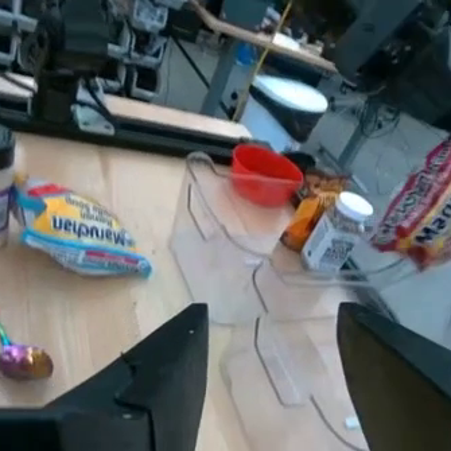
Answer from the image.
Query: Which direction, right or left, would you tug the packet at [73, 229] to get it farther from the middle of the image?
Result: Left
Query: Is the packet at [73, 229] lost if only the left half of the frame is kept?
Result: No
